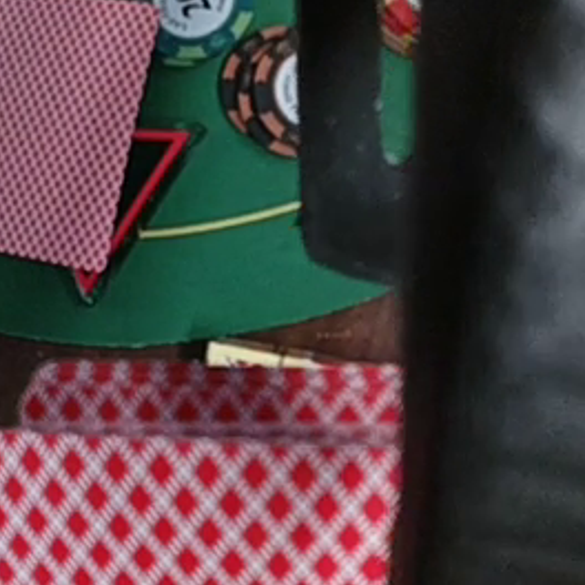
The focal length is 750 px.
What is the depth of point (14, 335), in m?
0.245
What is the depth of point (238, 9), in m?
0.221
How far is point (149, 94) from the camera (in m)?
0.233
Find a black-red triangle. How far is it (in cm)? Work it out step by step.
Location: (158, 151)
Edge pixels: (88, 301), (168, 128)
Size in the image = √((168 - 88)² + (301 - 128)²) = 191 px
Actual size ≈ 6.1 cm
Distance from the camera = focal length · actual size / size in the image = 750 · 6.1 / 191 = 24.0 cm
